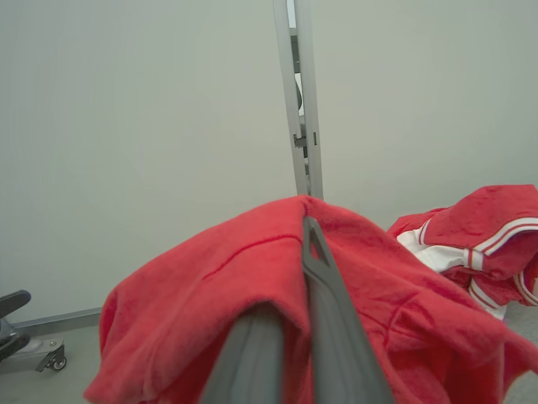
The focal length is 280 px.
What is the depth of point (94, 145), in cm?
66.3
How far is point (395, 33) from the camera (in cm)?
68.2
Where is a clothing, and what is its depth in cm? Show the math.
Position in the image: (491, 242)
Endpoints: (464, 198), (505, 310)
Apparent span = √((505 - 464)² + (310 - 198)²) = 119 px
Real span ≈ 11.9 cm
Distance from the camera = focal length · real span / apparent span = 280 · 11.9 / 119 = 28.0 cm
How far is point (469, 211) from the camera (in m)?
0.296
